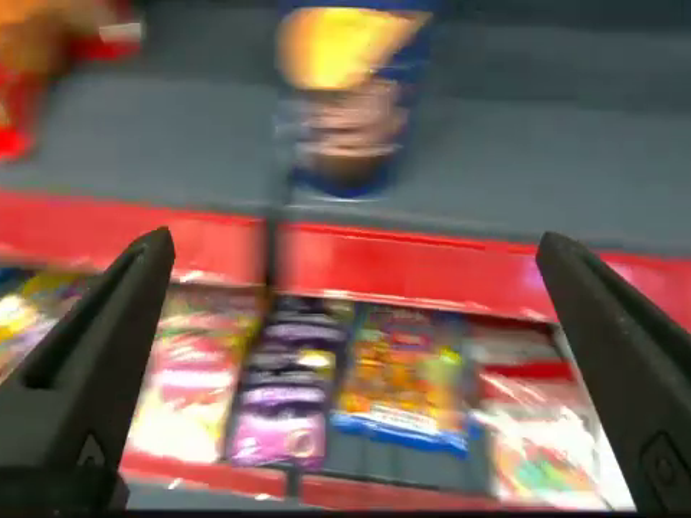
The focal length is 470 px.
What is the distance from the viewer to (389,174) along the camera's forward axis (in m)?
0.258

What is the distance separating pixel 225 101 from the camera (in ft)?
1.081

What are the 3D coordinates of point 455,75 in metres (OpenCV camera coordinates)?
(0.086, -0.144, 0.376)

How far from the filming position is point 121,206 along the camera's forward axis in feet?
0.852

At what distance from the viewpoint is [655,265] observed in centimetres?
24.6

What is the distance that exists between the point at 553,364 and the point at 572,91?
14.97 inches

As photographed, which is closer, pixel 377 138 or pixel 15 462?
pixel 15 462

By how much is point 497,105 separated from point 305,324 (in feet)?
1.360

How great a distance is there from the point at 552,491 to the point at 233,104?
0.536 metres

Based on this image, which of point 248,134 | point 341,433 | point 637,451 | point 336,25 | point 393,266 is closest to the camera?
point 637,451

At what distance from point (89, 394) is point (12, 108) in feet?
0.959

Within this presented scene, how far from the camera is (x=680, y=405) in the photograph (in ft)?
0.250

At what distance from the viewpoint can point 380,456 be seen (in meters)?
0.557

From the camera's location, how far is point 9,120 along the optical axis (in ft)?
0.923

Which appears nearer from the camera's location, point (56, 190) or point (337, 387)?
point (56, 190)

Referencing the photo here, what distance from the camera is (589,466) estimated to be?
560 mm

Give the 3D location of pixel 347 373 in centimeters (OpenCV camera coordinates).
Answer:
(0.2, 14.7, 60.4)

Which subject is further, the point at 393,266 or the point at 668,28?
the point at 668,28

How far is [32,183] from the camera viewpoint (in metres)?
0.266

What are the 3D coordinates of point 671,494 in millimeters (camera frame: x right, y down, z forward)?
(53, 38, 78)

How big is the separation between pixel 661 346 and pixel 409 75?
0.167 meters

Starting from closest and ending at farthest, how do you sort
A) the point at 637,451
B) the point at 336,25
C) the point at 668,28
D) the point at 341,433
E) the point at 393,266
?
1. the point at 637,451
2. the point at 336,25
3. the point at 393,266
4. the point at 668,28
5. the point at 341,433

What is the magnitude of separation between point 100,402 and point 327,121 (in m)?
0.180
